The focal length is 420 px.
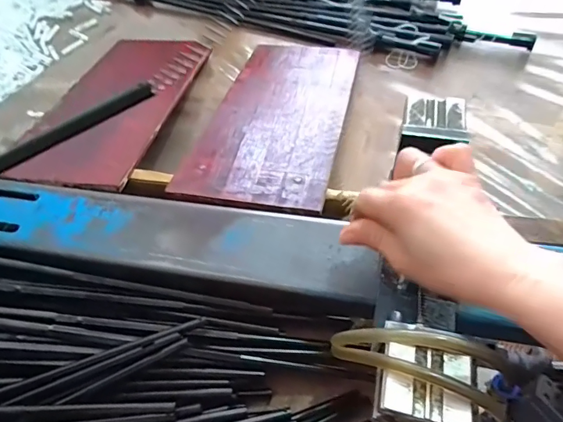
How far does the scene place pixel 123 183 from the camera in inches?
18.42

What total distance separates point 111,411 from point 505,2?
815mm

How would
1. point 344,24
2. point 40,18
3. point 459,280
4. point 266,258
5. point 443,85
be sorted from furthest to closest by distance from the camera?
point 40,18 → point 344,24 → point 443,85 → point 266,258 → point 459,280

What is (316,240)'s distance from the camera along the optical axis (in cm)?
39.6

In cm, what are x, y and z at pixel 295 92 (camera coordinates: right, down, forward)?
(2.0, -16.3, 58.0)

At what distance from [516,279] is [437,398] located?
0.082 metres

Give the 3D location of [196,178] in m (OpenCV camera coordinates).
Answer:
(-0.093, -0.036, 0.460)

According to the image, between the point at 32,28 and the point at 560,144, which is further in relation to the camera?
the point at 32,28

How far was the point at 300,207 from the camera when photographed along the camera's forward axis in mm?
425

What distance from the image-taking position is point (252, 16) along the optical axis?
29.15 inches

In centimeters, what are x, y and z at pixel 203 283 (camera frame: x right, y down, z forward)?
(-7.7, 7.2, 41.8)

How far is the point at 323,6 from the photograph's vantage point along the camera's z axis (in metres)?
0.722

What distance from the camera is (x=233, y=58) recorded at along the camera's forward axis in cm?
68.5

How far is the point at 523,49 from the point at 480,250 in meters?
0.523

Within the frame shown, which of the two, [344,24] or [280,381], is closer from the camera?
[280,381]

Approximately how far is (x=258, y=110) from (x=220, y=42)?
0.230m

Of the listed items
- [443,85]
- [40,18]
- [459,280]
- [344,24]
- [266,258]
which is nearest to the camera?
[459,280]

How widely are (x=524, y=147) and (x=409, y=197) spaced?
0.360 m

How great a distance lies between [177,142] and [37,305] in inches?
11.49

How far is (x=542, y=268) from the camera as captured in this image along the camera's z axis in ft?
0.776

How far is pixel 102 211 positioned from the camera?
43.4 cm

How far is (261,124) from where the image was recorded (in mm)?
527
